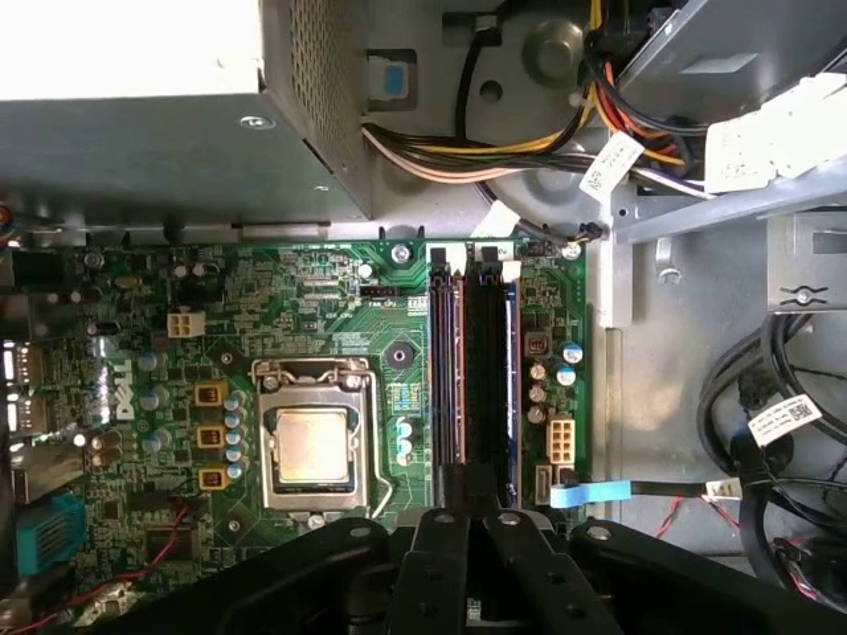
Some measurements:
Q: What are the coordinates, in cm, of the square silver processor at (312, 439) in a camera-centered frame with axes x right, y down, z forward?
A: [-4.7, 5.0, 22.2]
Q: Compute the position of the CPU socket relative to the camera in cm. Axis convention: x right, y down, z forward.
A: [-4.6, 3.4, 22.2]
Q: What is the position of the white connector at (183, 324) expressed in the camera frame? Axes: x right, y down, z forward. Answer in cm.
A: [-9.9, 0.1, 21.4]
